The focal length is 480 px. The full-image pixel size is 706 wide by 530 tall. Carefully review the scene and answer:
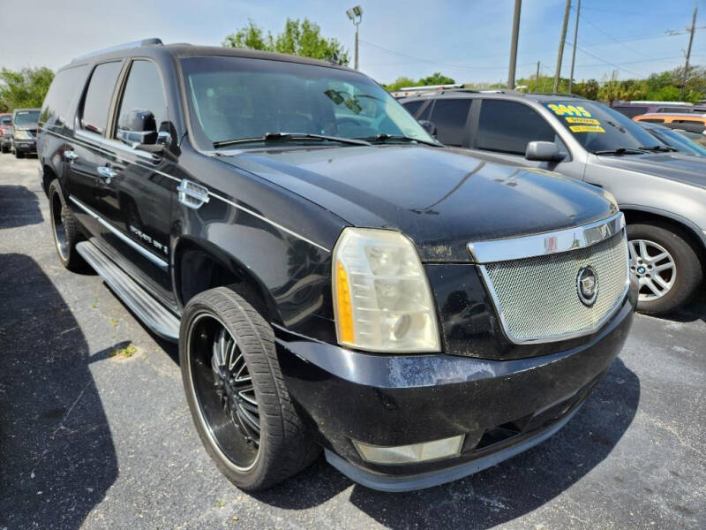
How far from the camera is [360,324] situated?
1.49m

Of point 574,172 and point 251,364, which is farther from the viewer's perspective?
point 574,172

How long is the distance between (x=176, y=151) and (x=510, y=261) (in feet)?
5.59

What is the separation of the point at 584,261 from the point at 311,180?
3.65 feet

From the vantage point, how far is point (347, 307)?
1.50m

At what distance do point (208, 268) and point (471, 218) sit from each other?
1273 millimetres

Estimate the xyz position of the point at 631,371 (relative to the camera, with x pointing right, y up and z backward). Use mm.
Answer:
(1872, -715, -3227)

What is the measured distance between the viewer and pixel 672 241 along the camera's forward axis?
407 cm

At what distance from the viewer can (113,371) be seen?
2.98 metres

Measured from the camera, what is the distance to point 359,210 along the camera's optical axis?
1.63 metres

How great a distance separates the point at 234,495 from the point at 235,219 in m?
1.17

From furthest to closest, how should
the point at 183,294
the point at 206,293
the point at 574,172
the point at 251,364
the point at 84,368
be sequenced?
the point at 574,172, the point at 84,368, the point at 183,294, the point at 206,293, the point at 251,364

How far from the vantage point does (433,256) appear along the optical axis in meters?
1.53

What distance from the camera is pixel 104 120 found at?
134 inches

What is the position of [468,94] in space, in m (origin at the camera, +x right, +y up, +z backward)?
(1.38, 2.04, -5.73)

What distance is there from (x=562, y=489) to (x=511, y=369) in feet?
3.16

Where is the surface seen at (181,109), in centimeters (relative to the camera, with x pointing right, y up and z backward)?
(-89, 80, -248)

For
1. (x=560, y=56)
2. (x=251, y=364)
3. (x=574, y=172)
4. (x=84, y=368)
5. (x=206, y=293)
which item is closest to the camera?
(x=251, y=364)

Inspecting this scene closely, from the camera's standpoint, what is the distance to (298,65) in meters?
3.17

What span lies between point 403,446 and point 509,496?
0.90m

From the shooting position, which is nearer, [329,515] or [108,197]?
[329,515]

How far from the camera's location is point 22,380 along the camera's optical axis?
285 centimetres

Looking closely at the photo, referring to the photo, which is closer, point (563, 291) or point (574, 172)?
point (563, 291)
